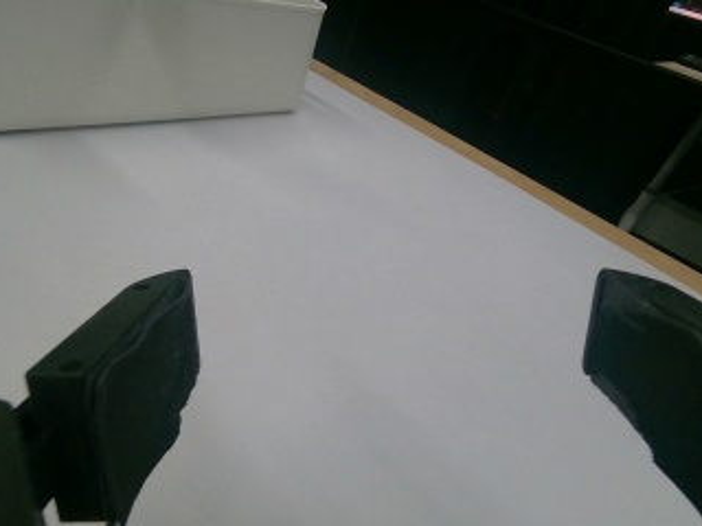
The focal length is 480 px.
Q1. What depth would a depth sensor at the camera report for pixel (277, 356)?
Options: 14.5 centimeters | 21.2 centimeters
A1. 21.2 centimeters

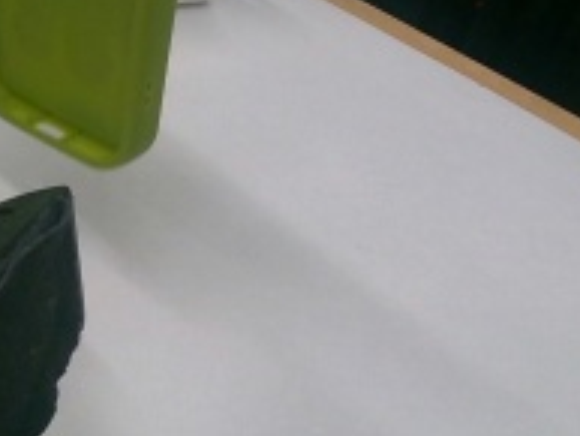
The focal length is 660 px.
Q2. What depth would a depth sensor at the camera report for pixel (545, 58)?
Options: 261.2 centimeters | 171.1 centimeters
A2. 171.1 centimeters

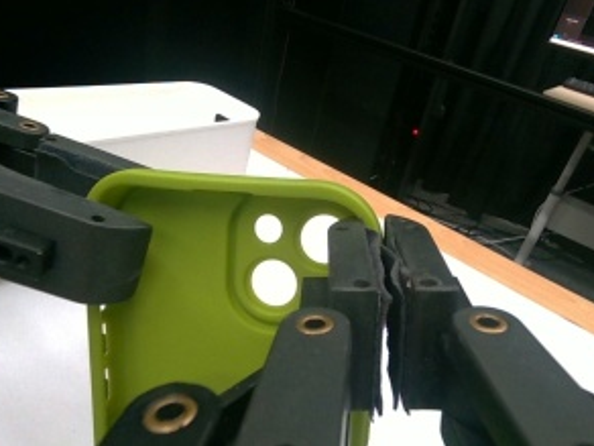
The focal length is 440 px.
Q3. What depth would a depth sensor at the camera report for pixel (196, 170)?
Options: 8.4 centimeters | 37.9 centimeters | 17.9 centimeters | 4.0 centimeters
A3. 37.9 centimeters

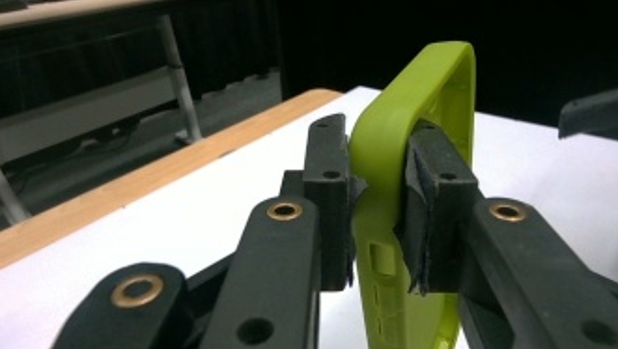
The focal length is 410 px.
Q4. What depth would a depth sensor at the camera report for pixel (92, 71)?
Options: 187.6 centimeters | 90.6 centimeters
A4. 187.6 centimeters

